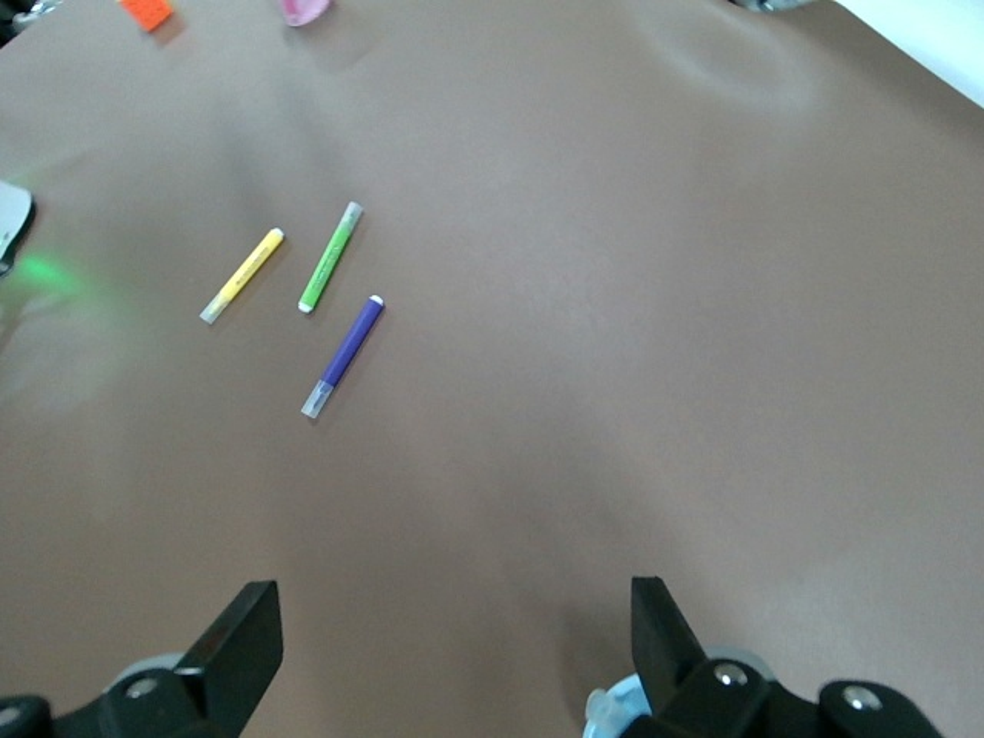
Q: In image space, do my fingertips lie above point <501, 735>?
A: Yes.
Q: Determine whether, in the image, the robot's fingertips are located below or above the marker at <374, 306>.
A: In the image, the robot's fingertips are below the marker at <374, 306>.
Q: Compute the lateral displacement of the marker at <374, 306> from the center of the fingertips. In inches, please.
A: From here, 4.0 inches to the left.
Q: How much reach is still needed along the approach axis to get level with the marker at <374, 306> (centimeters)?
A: Approx. 42.5 centimeters.
